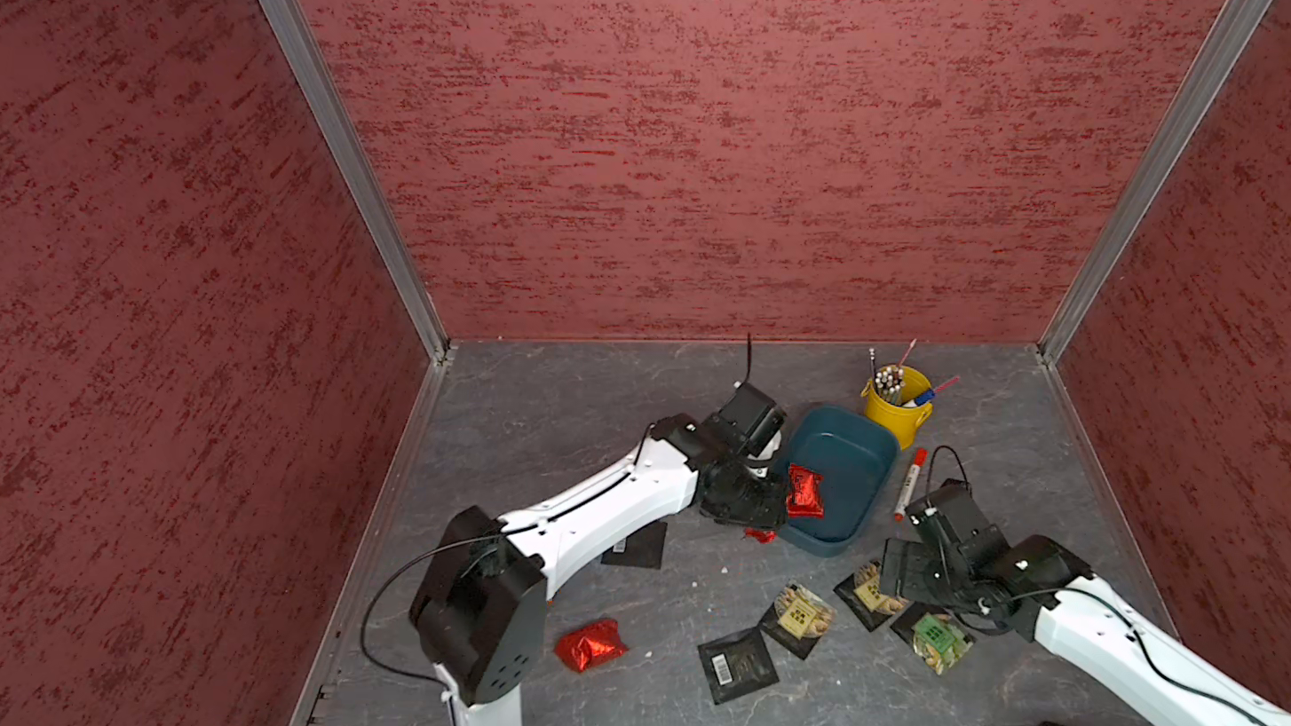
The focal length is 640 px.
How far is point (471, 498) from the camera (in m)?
1.026
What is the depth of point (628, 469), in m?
0.564
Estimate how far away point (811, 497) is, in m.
0.984
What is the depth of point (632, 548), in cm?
95.8
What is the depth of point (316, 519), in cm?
90.4
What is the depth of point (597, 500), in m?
0.533
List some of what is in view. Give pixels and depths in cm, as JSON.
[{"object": "black barcode tea bag", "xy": [736, 664], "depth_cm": 85.8}]
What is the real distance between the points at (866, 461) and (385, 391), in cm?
82.0
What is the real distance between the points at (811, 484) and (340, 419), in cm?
72.6
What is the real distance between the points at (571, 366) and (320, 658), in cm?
59.6
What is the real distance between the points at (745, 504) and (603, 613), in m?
0.315
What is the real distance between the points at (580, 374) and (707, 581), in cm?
47.1
